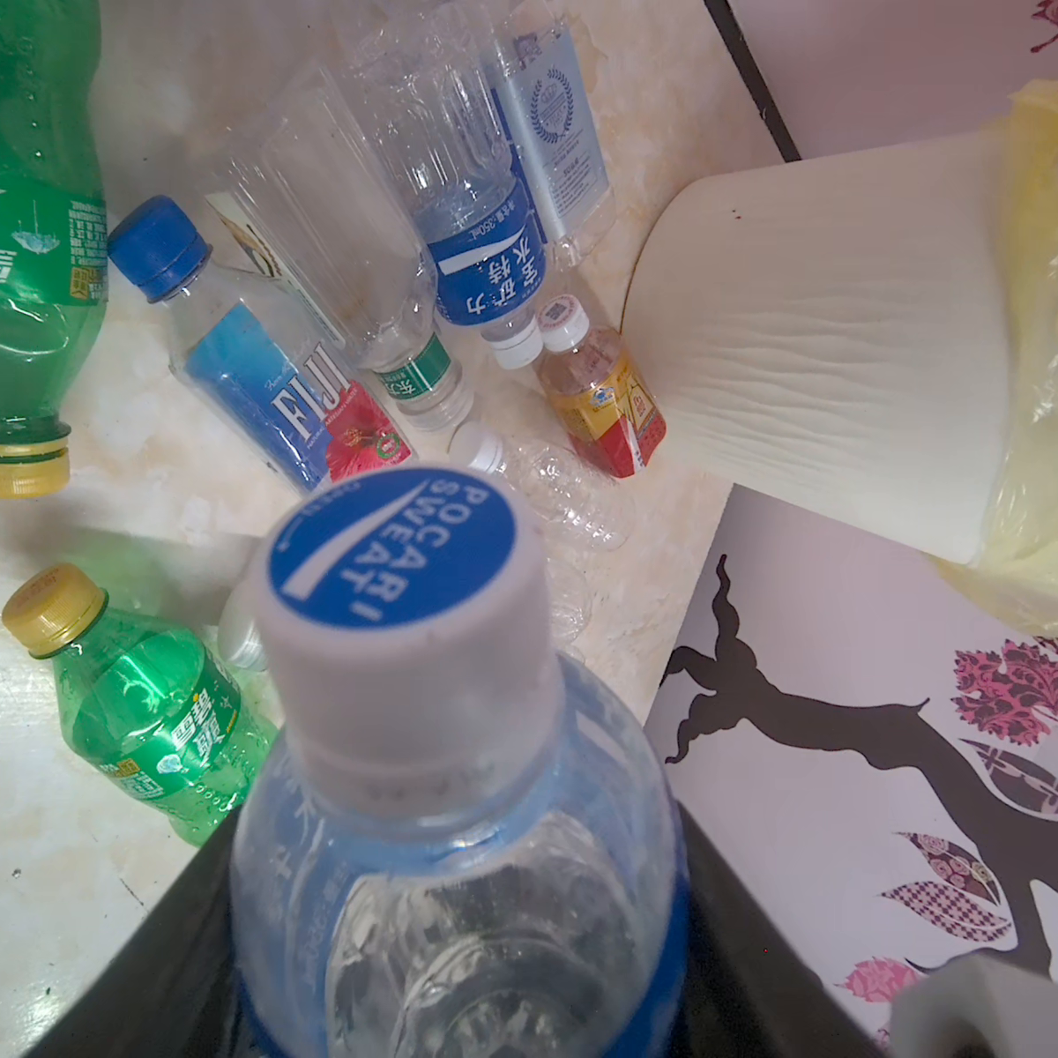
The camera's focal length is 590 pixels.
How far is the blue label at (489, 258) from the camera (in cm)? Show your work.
Actual size ≈ 4.4 cm
Edges: (468, 230), (522, 304)
Size in pixels = sqrt((522 - 468)^2 + (304 - 230)^2) = 92 px
Depth = focal length * actual size / size in pixels = 590 * 4.4 / 92 = 28.2 cm
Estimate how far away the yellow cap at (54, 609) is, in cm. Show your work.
Actual size ≈ 2.7 cm
Edges: (27, 581), (78, 634)
Size in pixels = sqrt((78 - 27)^2 + (634 - 581)^2) = 74 px
Depth = focal length * actual size / size in pixels = 590 * 2.7 / 74 = 21.5 cm
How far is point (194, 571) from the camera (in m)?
0.294
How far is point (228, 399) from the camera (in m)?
0.236
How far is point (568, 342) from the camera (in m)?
0.368
